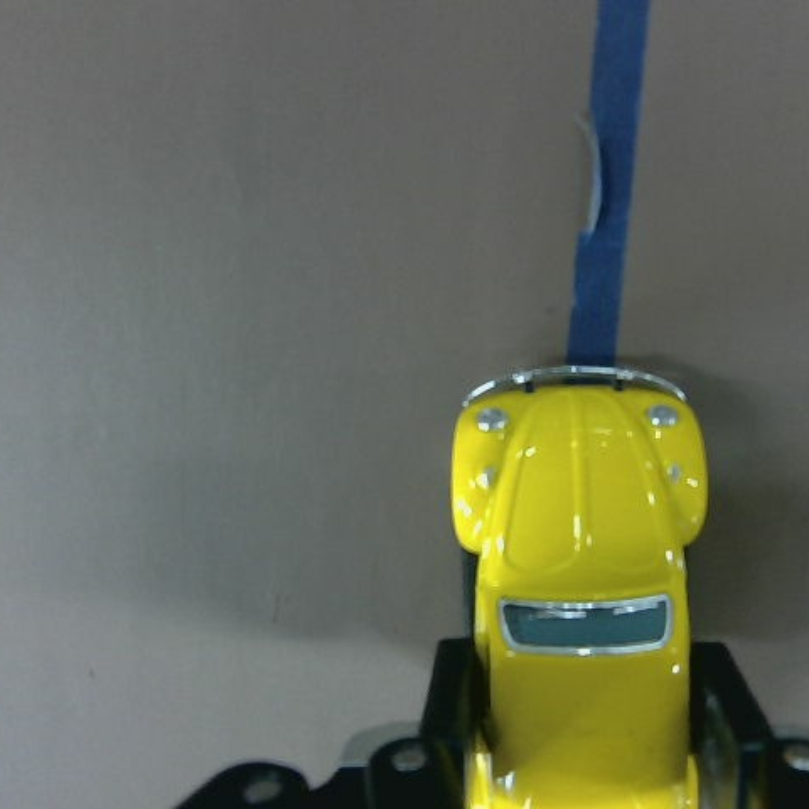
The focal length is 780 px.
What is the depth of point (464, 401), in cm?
16.2
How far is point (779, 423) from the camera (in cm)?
16.4
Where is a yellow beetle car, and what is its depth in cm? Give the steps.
Location: (577, 462)
Edges: (474, 587), (685, 587)
Size in the image = 685 − 474 = 211 px
Real size ≈ 3.7 cm
Distance = focal length × real size ÷ size in the image = 780 × 3.7 ÷ 211 = 13.7 cm
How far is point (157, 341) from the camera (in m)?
0.158
